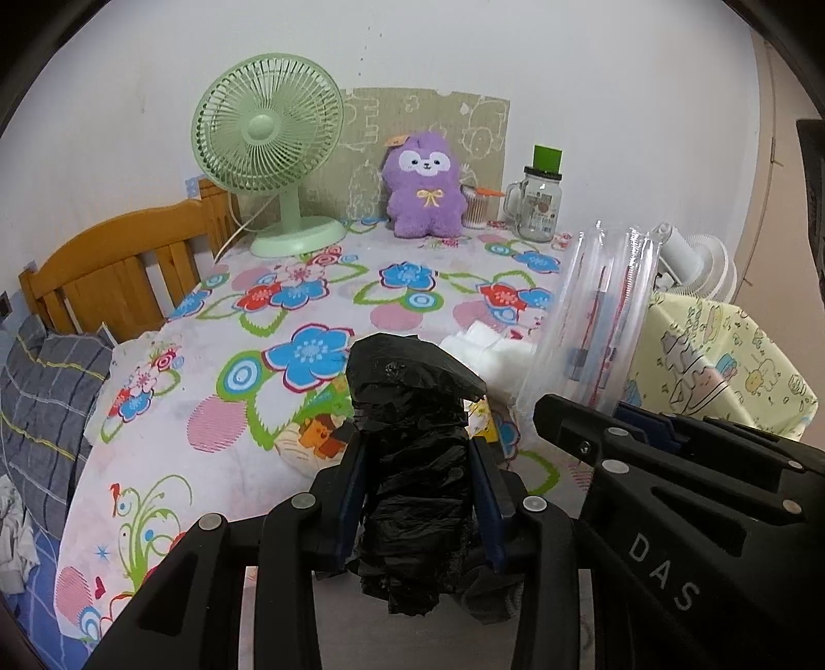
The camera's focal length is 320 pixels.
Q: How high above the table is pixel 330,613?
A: ~0.000 metres
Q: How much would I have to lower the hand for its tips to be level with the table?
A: ~0.066 metres
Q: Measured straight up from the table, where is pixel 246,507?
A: ~0.000 metres
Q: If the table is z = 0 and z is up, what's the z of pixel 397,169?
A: ~0.114 metres
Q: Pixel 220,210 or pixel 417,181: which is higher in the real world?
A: Pixel 417,181
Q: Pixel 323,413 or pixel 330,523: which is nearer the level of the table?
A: Pixel 323,413
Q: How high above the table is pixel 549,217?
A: ~0.054 metres
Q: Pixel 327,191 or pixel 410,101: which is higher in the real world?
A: Pixel 410,101
